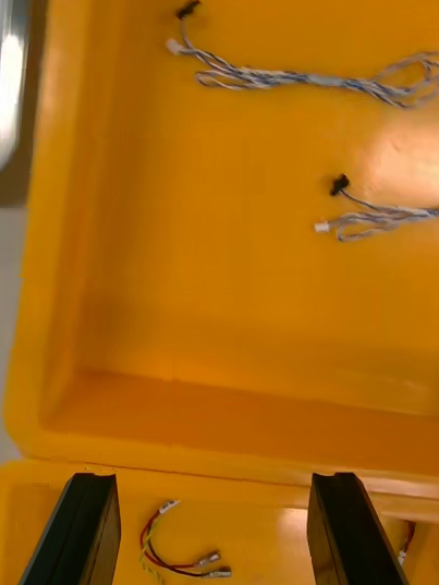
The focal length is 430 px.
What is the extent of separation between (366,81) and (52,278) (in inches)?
8.13

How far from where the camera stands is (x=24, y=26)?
21.9cm

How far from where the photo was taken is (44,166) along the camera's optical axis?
0.18 m

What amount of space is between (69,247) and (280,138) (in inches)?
5.39

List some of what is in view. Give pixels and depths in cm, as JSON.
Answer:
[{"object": "yellow bin", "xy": [234, 410], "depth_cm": 27.4}]

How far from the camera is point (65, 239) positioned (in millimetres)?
198

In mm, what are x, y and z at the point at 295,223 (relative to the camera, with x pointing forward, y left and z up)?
(267, -47, 43)

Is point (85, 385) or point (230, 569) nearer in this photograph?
point (85, 385)

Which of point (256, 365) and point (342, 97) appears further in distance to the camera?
point (256, 365)

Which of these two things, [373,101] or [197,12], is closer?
[197,12]

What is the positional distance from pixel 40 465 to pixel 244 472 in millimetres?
106

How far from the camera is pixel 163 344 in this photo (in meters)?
0.28

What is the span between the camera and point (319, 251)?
0.899 feet

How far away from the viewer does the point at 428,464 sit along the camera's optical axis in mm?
263

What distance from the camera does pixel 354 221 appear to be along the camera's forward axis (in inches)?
10.63

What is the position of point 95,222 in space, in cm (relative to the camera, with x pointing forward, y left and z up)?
(25.4, 7.4, 4.2)

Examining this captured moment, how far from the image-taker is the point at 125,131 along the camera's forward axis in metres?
0.24

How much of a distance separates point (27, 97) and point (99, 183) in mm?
60
